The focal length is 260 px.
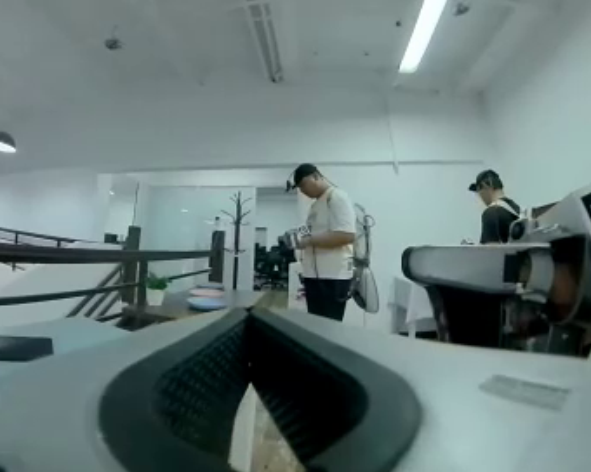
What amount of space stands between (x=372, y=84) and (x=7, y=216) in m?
7.306

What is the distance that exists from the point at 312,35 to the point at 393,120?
5.069 ft

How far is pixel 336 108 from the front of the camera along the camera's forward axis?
130.92 inches

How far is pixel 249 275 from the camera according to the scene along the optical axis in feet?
16.980

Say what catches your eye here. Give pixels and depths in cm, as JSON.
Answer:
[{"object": "long ceiling strip light", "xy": [430, 23], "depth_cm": 171.7}]

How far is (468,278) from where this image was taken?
0.157m

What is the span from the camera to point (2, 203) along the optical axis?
3.482 metres

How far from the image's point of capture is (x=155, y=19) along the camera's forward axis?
205.3cm

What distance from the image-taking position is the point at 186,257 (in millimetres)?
2394

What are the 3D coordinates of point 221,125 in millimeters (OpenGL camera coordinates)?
(-1023, 1560, -3377)

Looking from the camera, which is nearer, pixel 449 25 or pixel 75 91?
pixel 449 25

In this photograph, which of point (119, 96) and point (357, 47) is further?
point (119, 96)

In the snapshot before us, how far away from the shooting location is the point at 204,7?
207.4 cm

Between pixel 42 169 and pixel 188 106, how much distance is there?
3.136 m

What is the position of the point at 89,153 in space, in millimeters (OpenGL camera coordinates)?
(-3402, 1269, -3358)

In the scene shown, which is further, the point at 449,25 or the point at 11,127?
the point at 11,127

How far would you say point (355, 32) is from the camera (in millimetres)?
2503

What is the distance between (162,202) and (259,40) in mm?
4147
